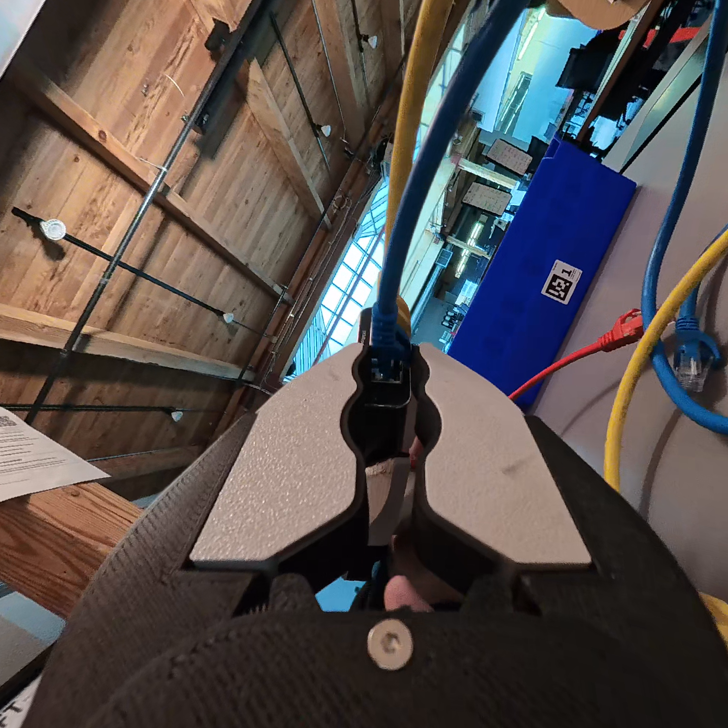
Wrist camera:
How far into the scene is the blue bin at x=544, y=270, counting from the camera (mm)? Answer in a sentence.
The camera sees the blue bin at x=544, y=270 at a depth of 398 mm.
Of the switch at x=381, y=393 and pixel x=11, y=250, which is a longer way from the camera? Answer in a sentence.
Of the switch at x=381, y=393 and pixel x=11, y=250, the one sitting further away is pixel x=11, y=250.
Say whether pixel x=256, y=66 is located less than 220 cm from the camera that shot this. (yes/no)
No
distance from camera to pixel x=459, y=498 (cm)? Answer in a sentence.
Looking through the camera, pixel x=459, y=498 is about 7.2 cm away.
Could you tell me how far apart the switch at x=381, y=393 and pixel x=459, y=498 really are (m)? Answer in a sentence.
Going straight from the switch at x=381, y=393 to pixel x=459, y=498 covers 0.065 m.
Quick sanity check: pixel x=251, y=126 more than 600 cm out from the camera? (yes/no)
No
